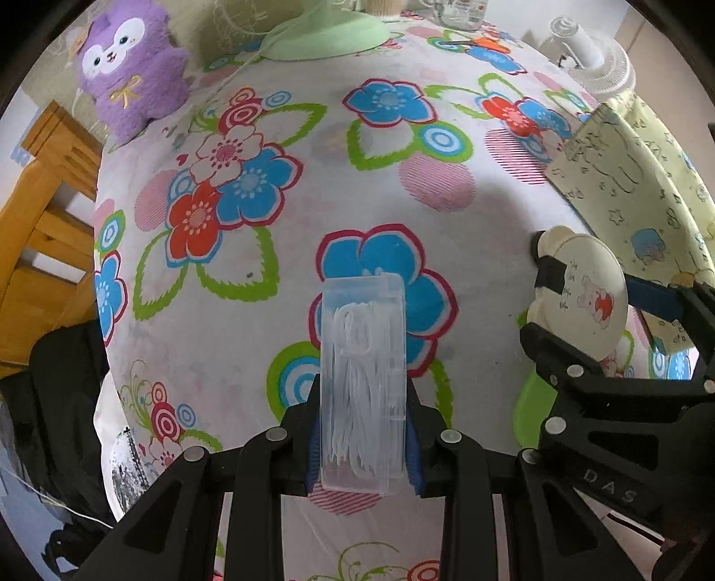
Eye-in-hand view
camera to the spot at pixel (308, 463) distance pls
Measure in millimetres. The depth is 68 mm.
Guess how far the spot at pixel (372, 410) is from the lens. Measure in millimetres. 88 mm from the camera.
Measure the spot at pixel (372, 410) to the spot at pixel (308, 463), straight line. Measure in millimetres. That's roughly 29 mm.
